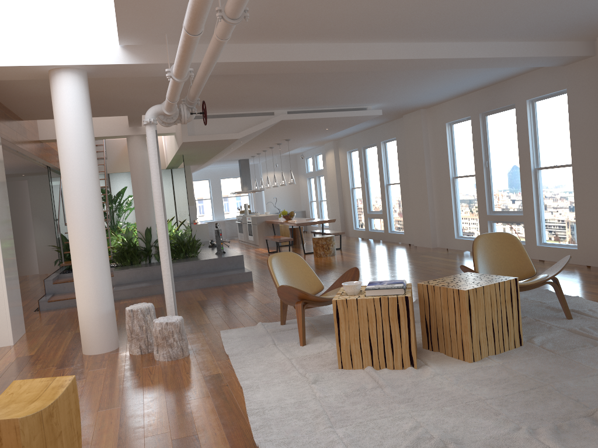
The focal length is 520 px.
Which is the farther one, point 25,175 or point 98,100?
point 25,175

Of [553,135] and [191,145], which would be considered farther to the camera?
[191,145]

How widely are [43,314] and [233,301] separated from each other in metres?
2.71

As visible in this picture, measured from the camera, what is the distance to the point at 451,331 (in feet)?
12.2

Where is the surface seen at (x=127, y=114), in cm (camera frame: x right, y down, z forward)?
(-253, -161, 761)

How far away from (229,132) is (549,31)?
471 cm

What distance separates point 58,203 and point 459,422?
9.60 meters

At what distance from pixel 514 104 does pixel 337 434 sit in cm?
659

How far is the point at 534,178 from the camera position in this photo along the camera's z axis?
7567 millimetres

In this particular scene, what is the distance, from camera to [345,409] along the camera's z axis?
9.96 ft

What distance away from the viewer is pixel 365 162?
1307 cm

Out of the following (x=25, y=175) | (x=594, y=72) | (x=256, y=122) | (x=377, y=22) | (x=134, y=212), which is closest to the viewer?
(x=377, y=22)

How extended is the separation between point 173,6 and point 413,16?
2.15m

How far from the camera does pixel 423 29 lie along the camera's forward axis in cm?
513

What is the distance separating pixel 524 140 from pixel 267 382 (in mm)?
5849

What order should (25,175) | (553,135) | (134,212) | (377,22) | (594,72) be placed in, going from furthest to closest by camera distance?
1. (134,212)
2. (25,175)
3. (553,135)
4. (594,72)
5. (377,22)

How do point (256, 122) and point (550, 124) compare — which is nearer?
point (550, 124)

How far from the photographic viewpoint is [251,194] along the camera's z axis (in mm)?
18395

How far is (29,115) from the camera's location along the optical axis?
697cm

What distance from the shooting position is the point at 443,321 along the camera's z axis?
12.4 feet

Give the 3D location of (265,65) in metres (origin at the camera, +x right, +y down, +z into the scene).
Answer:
(-0.34, -1.61, 5.26)

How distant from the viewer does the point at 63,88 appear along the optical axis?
464cm

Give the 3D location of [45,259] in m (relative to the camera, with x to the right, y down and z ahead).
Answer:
(-6.05, 0.86, 12.35)
